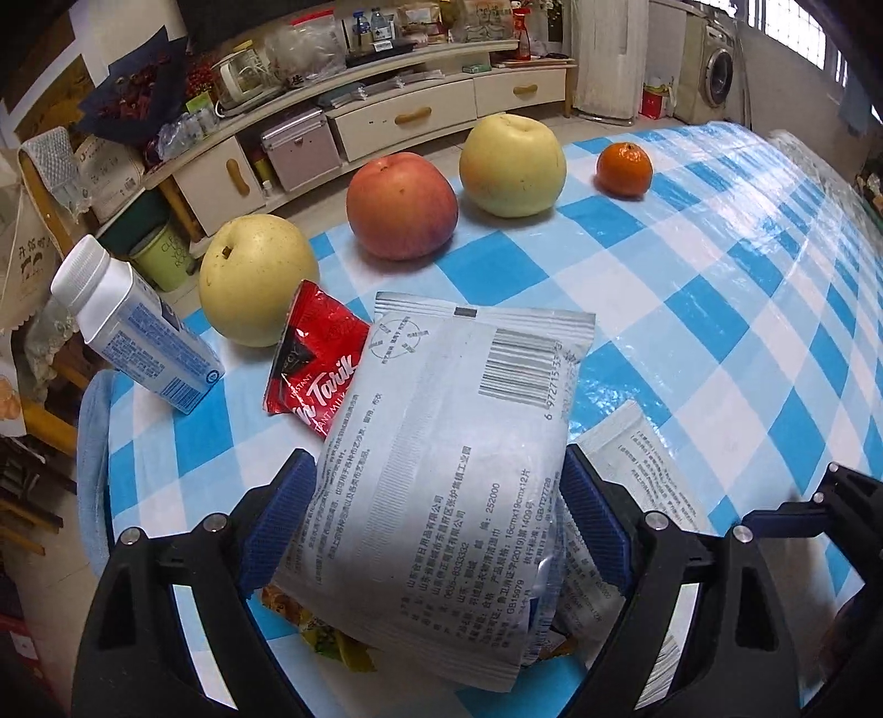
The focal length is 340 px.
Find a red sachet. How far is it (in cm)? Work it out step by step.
Position in the image: (315, 359)
Endpoints: (298, 416), (335, 299)
Span in the image = √((335 − 298)² + (416 − 299)²) = 123 px
Actual span ≈ 6.0 cm
Depth = focal length × actual span ÷ span in the image = 340 × 6.0 ÷ 123 = 16.6 cm
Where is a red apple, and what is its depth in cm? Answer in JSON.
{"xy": [403, 207], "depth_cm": 18.2}
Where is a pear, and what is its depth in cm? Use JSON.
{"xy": [254, 281], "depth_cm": 16.0}
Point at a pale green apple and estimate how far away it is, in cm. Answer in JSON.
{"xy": [514, 165], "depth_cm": 19.0}
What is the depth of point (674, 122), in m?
1.32
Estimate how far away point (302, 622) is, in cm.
9.5
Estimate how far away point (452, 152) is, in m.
1.11
